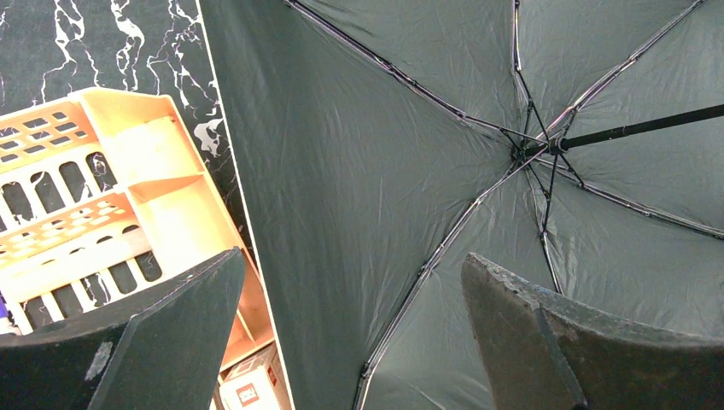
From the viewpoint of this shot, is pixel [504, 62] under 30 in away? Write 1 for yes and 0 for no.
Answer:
1
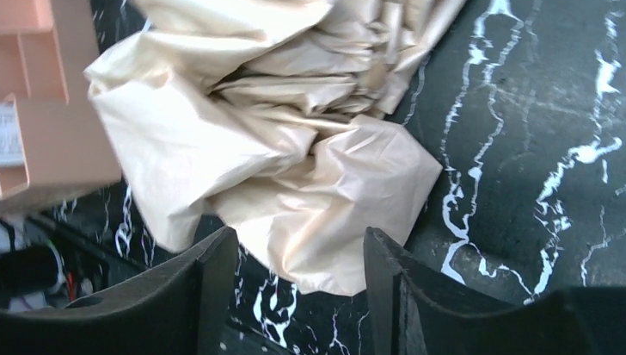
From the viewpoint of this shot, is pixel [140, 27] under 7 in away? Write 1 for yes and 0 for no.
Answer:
0
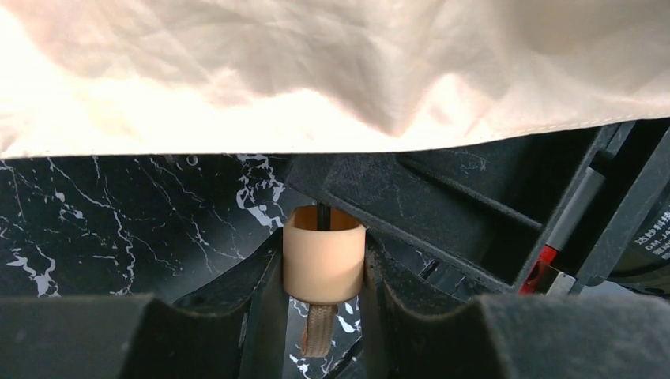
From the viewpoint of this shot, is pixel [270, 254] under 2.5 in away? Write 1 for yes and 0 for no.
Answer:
0
